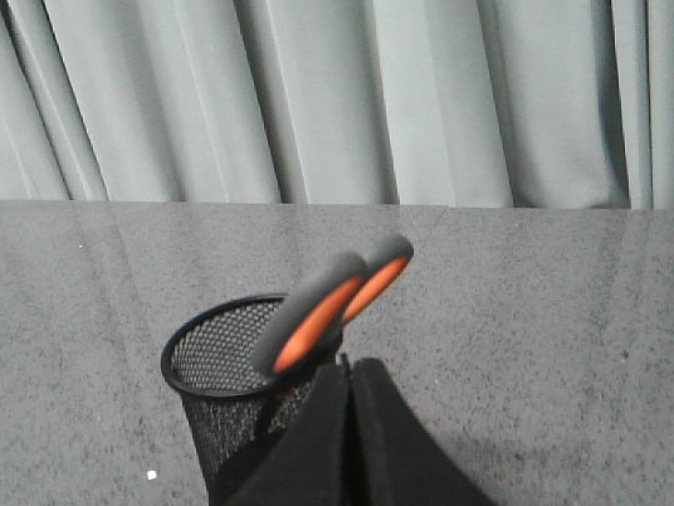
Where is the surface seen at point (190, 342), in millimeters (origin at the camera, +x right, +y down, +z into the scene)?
(-78, 48, 331)

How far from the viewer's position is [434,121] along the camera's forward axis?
649 millimetres

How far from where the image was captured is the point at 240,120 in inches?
29.06

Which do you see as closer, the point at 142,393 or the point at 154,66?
the point at 142,393

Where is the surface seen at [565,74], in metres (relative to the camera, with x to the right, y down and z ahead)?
(0.232, -0.181, 0.621)

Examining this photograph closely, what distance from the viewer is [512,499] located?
315 mm

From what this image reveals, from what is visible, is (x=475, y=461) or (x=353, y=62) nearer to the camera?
(x=475, y=461)

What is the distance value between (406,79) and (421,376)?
0.354 m

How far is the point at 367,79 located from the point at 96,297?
36.9cm

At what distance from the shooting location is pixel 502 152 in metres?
0.666

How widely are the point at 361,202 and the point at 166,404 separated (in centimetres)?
37.9

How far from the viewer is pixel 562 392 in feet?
1.248

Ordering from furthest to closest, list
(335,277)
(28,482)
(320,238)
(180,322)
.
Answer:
(320,238), (180,322), (28,482), (335,277)

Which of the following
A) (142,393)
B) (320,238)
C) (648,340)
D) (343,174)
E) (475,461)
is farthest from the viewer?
(343,174)

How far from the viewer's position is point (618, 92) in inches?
24.31

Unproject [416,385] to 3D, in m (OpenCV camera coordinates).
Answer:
(0.053, 0.088, 0.408)

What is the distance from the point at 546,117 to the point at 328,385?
0.619 m

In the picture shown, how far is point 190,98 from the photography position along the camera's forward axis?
0.775 metres

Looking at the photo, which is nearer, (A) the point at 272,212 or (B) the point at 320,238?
(B) the point at 320,238

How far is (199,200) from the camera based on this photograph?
847 mm

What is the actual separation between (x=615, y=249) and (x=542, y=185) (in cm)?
16.9

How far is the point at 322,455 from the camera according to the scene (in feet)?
0.265
